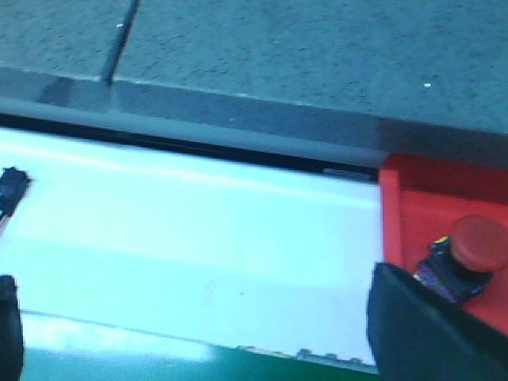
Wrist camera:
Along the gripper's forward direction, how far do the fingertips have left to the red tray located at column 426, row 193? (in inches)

Around 10.9 inches forward.

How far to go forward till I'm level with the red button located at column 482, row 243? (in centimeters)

The red button located at column 482, row 243 is 17.3 centimeters ahead.

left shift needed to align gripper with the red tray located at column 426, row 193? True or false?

false

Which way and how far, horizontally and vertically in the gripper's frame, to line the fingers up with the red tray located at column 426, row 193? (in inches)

Shift 7.4 inches right and 3.6 inches down.

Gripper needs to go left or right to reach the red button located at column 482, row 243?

Going by the photo, right.

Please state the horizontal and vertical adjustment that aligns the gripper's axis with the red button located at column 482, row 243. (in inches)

Move 6.8 inches right and 3.1 inches down.

